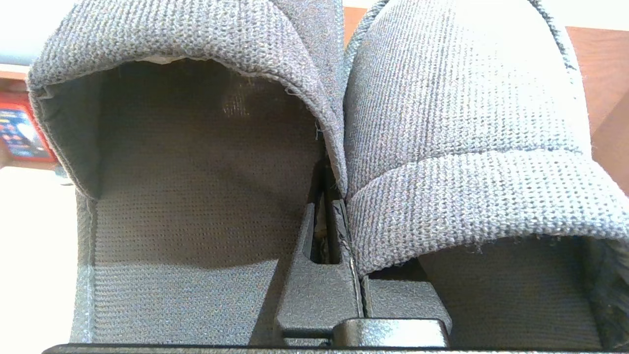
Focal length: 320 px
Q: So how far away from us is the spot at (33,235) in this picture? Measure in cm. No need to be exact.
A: 85 cm
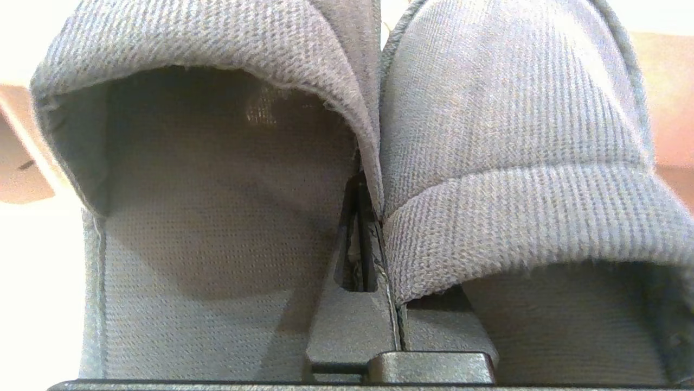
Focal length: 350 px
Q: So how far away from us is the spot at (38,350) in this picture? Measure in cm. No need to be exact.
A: 70 cm
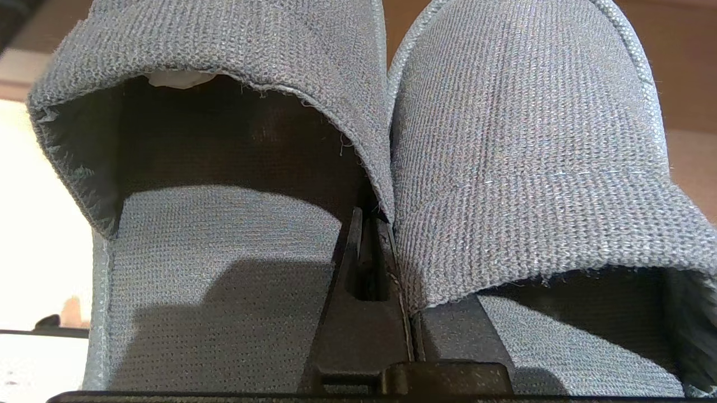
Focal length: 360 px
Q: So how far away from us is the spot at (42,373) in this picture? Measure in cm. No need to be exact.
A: 37 cm
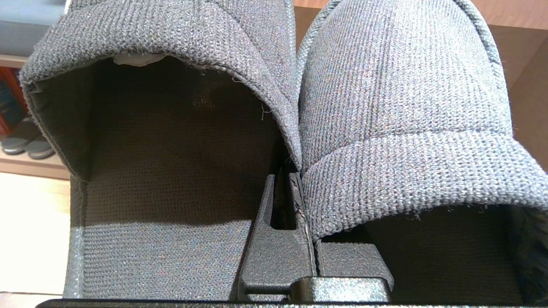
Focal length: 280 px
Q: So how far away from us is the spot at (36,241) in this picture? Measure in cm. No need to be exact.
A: 77 cm
